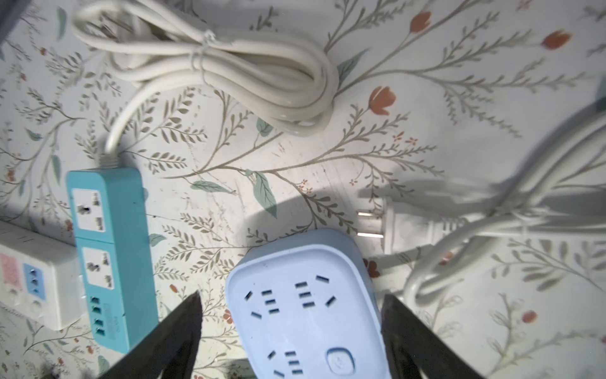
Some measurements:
Out of the white corded plug near [393, 230] and the point at [234, 114], closest to the camera is the white corded plug near [393, 230].
Out of the point at [276, 190] and the point at [46, 18], closest to the camera is the point at [276, 190].
Out of the point at [300, 17] and the point at [480, 87], closest to the camera is the point at [480, 87].
The estimated depth of the point at [237, 283] from the camera is 14.6 centimetres.
